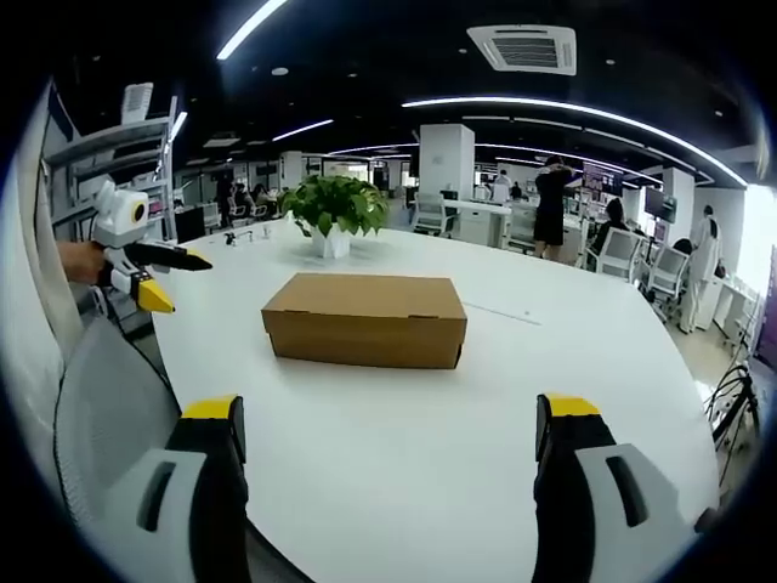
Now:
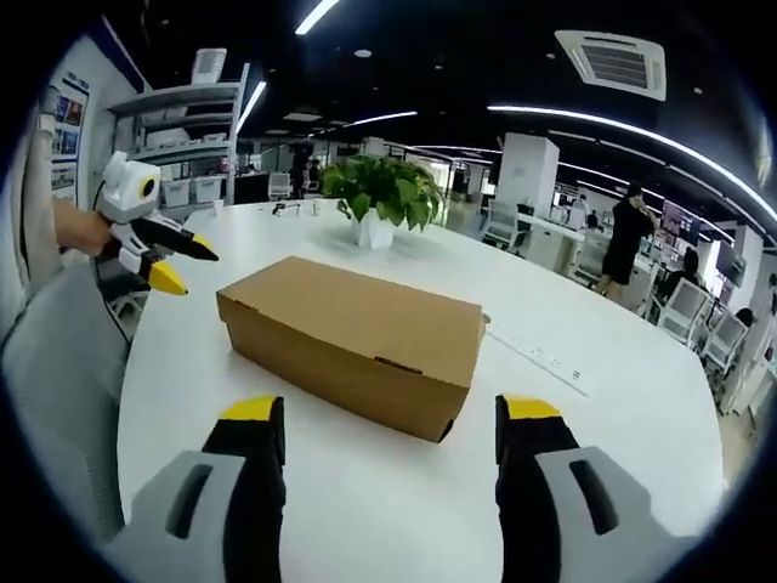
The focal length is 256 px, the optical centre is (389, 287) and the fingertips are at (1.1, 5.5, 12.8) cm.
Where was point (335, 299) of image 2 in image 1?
[357, 293]
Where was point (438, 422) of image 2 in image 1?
[452, 349]
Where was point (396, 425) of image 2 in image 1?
[422, 365]
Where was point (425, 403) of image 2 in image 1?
[443, 338]
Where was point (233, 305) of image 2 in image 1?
[281, 315]
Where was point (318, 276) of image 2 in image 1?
[332, 282]
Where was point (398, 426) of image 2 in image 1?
[423, 366]
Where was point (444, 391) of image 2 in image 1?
[453, 325]
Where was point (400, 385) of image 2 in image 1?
[425, 330]
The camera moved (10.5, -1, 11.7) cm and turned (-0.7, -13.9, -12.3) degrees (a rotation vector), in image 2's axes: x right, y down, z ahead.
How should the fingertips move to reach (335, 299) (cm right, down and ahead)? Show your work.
Same point in image 1: (357, 293)
Lens distortion: small
Without the rotation = (357, 293) rotated by (0.7, 13.9, 12.3) degrees = (419, 290)
Disparity in x = 419 - 335 = 84 px
Pixels from centre = 419 - 389 = 30 px
Depth = (focal length * move right - pixels from centre * move ahead) / disparity = (256 * 10.5 - 30 * 11.7) / 84 = (2688 - 351) / 84 = 2337 / 84 = 27.8 cm
Right of the camera = (x - centre x) * depth / focal length = (335 - 389) * 27.8 / 256 = -5.9 cm
Down from the camera = (y - centre y) * depth / focal length = (299 - 287) * 27.8 / 256 = 1.3 cm
From the fingertips = (right, down, depth) - fingertips = (-5.9, 1.3, 27.8) - (1.1, 5.5, 12.8) = (-7.0, -4.2, 15.0) cm
Would closing now pinch that exact spot? no
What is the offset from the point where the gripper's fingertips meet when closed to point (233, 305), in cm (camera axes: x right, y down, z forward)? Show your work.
Same point in image 1: (281, 315)
Lens distortion: too large to triangulate
Depth: about 25.5 cm
Right of the camera: about -17.9 cm
Down from the camera: about 2.1 cm
From the fingertips = (right, down, depth) - fingertips = (-17.9, 2.1, 25.5) - (1.1, 5.5, 12.8) = (-19.0, -3.4, 12.7) cm
Would closing now pinch that exact spot? no
